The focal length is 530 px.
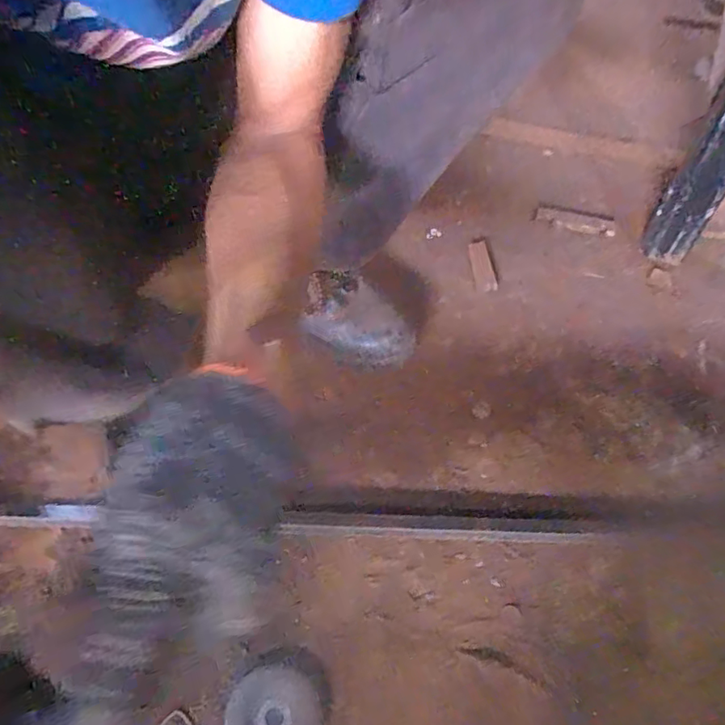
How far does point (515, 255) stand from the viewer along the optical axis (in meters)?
0.699

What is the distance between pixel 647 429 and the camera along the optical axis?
56.9 centimetres

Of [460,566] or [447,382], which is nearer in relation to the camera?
[460,566]

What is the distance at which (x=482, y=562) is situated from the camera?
0.501 meters

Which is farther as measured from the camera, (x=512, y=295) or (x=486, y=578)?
(x=512, y=295)

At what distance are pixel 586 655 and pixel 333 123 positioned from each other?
496mm

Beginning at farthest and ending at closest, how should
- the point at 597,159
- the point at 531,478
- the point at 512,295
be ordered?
the point at 597,159, the point at 512,295, the point at 531,478

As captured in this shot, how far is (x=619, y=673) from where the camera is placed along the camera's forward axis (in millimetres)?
446

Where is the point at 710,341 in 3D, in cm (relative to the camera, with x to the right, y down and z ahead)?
(41.4, -2.5, 60.5)

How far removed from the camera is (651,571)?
488 millimetres

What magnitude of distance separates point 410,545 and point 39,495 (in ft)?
1.236

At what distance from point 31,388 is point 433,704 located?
16.12 inches

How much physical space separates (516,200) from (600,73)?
1.065ft

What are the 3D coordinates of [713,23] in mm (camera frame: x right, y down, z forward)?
(596, -575, 887)

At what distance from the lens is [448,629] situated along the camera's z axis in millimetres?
481

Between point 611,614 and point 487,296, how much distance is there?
380 millimetres

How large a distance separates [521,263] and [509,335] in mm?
116

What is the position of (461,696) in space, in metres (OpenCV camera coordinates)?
(0.090, 0.299, 0.454)

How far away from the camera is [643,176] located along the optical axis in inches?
28.69

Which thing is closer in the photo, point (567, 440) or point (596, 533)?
point (596, 533)

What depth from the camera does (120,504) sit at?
169 mm

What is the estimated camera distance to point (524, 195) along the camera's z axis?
745mm

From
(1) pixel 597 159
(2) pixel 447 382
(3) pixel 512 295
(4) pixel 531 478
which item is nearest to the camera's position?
(4) pixel 531 478
